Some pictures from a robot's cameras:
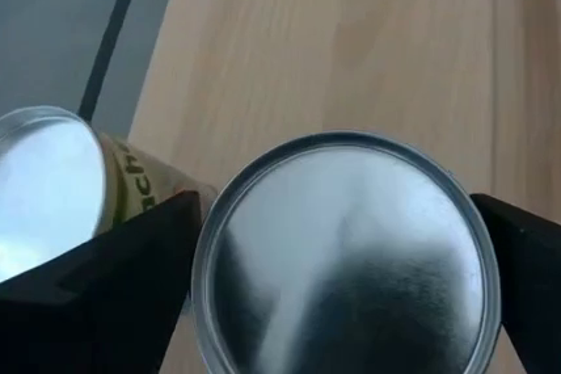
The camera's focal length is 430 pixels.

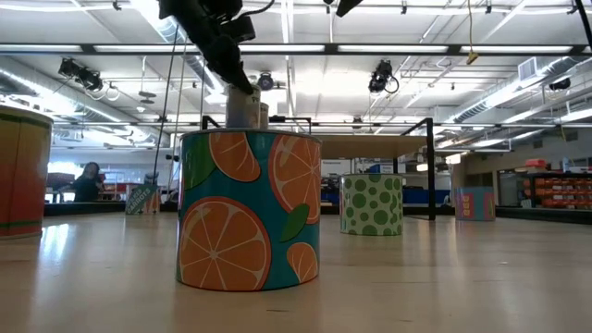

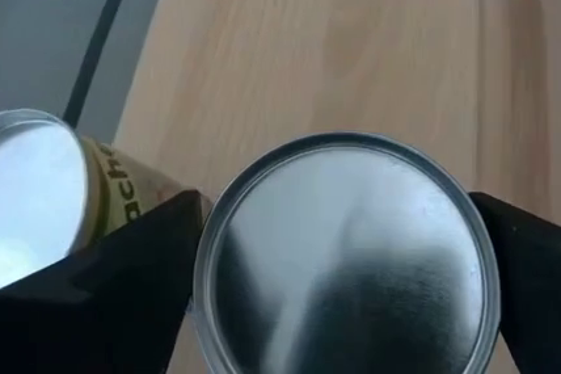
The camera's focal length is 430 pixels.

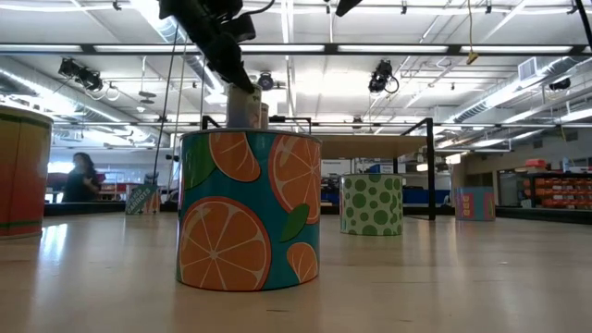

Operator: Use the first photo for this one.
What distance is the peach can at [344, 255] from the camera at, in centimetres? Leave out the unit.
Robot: 9.4
